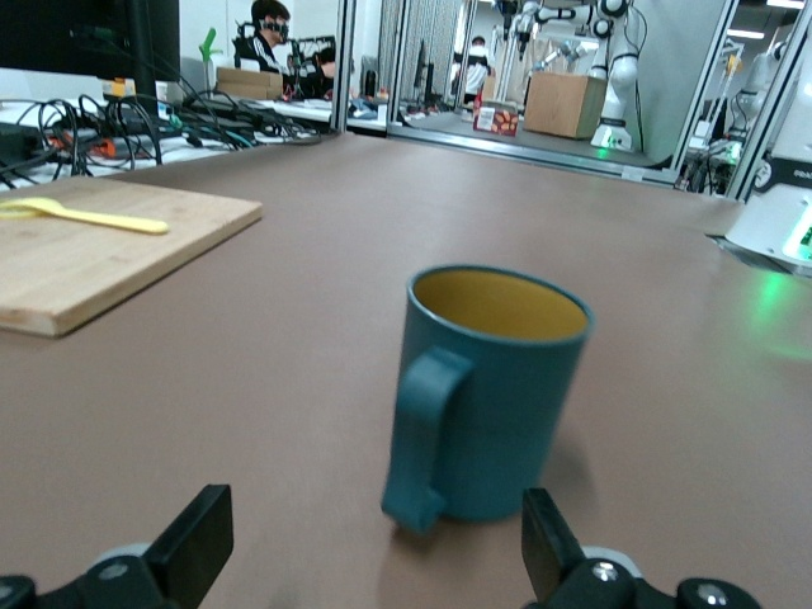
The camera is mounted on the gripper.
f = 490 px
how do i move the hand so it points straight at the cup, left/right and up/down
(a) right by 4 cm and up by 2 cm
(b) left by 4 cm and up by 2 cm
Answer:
a
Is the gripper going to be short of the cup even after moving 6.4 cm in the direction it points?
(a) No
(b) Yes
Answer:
a
